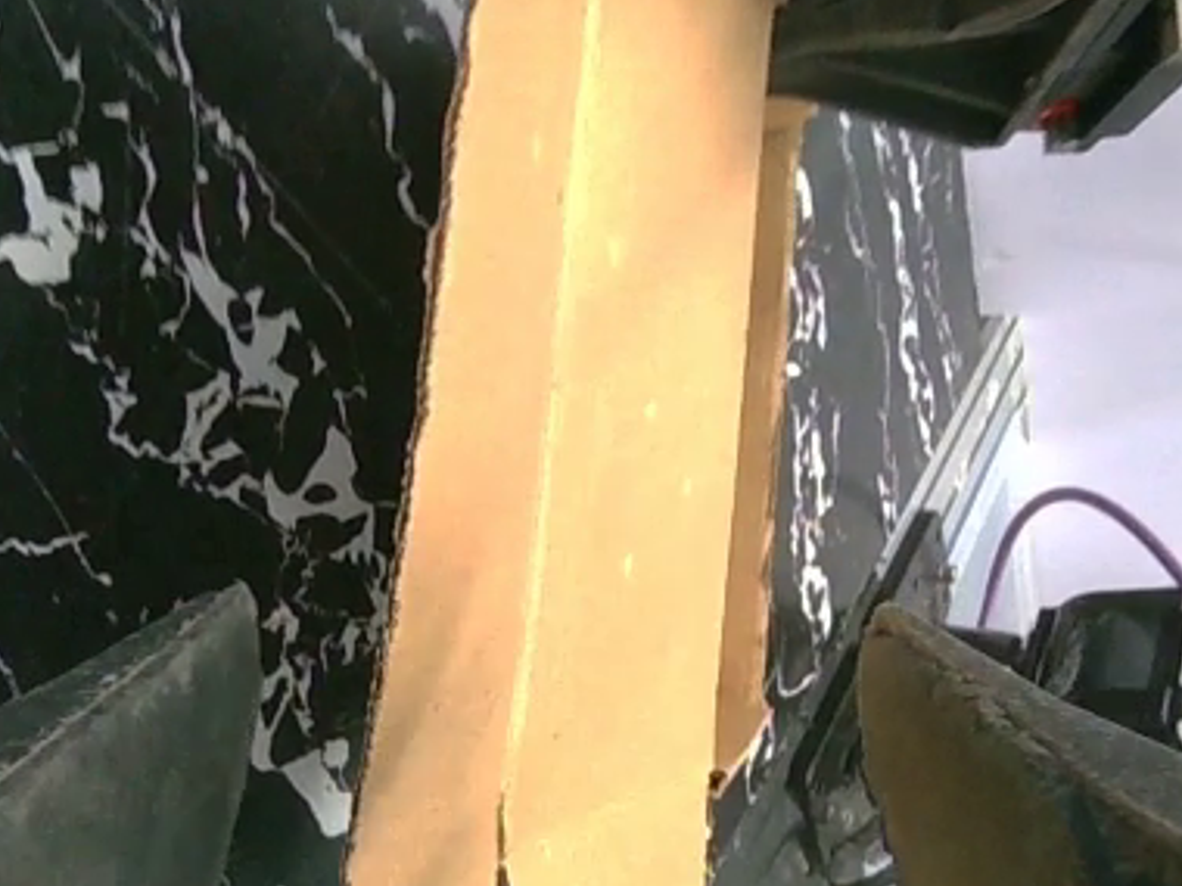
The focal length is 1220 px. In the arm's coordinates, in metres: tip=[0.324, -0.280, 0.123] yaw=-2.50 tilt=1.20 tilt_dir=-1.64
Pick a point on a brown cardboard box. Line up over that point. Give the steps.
Brown cardboard box: at (530, 794)
Where the gripper would land: (13, 556)
Error right in the picture ≈ 0.030 m
Error up in the picture ≈ -0.034 m
Picture right, in the arm's axes = (cos(yaw), sin(yaw)) = (cos(-2.50), sin(-2.50)) = (-0.801, -0.598)
Picture up, in the arm's axes = (-sin(yaw), cos(yaw)) = (0.598, -0.801)
Move = error right · picture right + error up · picture up = 0.030 · (-0.801, -0.598) + (-0.034) · (0.598, -0.801) = (-0.044, 0.009) m
Target = tip + move = (0.324, -0.280) + (-0.044, 0.009) = (0.280, -0.271) m
Length of the move = √((-0.044)² + 0.009²) = 0.045 m
Lined up already (within 0.02 m)? 0.045 ≥ 0.02, so no
